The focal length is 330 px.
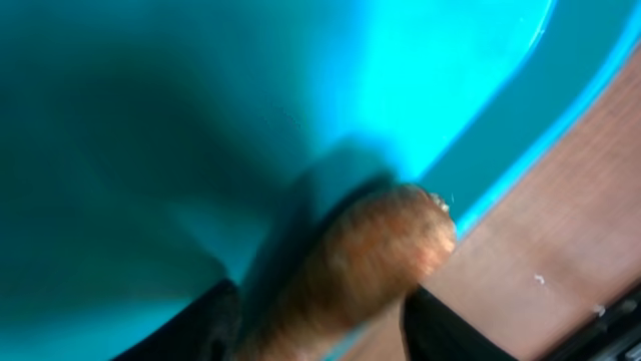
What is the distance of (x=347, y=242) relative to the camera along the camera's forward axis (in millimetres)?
87

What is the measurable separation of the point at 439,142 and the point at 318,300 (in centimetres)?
5.9

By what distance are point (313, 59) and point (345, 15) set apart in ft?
0.04

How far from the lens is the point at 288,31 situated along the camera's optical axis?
0.07m

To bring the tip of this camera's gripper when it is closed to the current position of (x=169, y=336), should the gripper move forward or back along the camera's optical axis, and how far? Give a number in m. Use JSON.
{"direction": "back", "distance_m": 0.034}

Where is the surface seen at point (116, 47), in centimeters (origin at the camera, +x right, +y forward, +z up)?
(-3.9, 6.1, 2.5)

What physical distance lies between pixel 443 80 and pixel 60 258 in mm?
110

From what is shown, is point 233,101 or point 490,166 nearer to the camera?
point 233,101

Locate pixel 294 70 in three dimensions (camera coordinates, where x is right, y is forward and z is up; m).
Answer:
(-0.006, 0.075, 0.025)

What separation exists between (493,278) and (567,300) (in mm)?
80

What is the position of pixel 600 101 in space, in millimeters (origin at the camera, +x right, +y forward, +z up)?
(99, 115, 28)

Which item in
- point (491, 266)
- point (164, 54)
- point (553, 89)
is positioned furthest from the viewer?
point (491, 266)

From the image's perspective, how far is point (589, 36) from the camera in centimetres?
8.4

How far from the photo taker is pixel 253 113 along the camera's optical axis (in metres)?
0.08

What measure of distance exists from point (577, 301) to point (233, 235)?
0.725ft

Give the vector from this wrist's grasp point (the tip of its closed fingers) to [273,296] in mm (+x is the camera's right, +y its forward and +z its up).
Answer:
(-16, 18, -7)

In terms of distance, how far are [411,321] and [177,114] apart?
0.08m

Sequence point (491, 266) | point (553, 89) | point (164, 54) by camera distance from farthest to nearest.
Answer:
point (491, 266), point (553, 89), point (164, 54)

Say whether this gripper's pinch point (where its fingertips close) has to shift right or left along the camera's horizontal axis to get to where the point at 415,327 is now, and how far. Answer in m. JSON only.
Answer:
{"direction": "right", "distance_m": 0.025}

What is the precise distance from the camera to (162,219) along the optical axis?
0.08m

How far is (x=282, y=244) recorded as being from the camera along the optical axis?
0.10 metres

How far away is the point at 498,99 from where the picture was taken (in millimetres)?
96

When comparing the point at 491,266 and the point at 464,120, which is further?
the point at 491,266

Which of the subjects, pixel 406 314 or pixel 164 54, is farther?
pixel 406 314

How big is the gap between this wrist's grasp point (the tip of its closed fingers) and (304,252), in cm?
1.6

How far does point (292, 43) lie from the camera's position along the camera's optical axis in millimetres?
71

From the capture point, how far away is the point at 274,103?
0.253 ft
